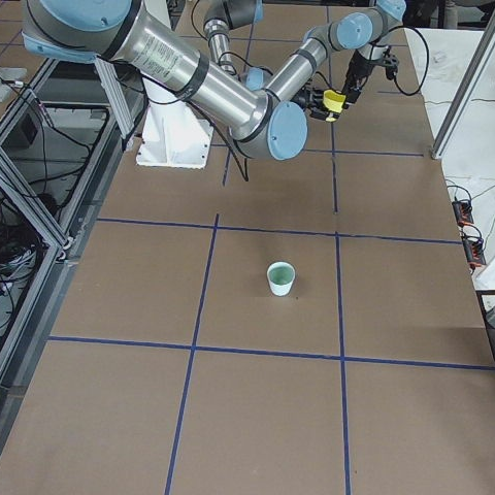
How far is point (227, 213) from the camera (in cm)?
128.5
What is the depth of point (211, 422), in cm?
91.8
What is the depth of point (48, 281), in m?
2.033
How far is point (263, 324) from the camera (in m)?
1.059
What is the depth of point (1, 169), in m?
1.631
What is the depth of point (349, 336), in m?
1.039
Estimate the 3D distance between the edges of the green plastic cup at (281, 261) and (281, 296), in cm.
10.2
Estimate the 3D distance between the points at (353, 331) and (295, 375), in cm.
20.2
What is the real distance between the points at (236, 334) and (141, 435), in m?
0.328
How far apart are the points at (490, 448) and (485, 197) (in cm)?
92.8
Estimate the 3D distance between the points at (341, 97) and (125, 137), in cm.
80.6
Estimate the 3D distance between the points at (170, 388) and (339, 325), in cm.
47.6
